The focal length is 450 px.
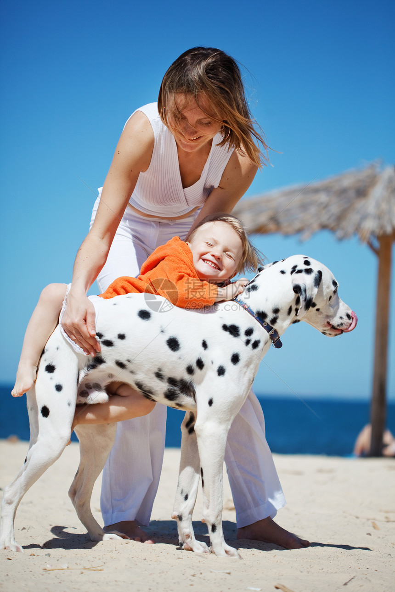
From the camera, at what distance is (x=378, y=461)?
6961 millimetres

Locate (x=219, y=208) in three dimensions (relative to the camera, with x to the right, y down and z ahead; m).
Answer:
(0.16, -0.61, 3.17)

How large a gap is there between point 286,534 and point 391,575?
0.74 meters

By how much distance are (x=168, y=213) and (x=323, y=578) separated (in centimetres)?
233

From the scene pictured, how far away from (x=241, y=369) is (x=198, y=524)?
1.91m

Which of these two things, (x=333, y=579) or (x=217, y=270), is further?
(x=217, y=270)

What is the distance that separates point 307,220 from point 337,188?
83 centimetres

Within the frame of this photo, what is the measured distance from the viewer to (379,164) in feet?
27.2

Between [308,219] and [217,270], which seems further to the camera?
[308,219]

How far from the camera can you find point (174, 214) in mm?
3217

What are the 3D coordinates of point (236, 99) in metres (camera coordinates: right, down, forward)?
(0.23, -1.14, 2.62)

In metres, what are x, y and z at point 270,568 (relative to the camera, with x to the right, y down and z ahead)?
(0.37, 1.37, 2.28)

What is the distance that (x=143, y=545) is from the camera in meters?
2.62

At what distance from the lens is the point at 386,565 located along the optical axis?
2.52m

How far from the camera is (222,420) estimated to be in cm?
243

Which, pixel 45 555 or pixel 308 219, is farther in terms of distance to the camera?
pixel 308 219

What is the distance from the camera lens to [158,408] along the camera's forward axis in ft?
10.5

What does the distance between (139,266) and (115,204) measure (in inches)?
19.8

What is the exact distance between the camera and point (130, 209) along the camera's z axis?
3.20 meters

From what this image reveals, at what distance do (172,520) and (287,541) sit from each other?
1.28 m

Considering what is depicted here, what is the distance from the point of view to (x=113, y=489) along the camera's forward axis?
122 inches

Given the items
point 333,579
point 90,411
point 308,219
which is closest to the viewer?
point 333,579

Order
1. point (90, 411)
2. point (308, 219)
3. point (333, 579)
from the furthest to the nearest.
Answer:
point (308, 219), point (90, 411), point (333, 579)
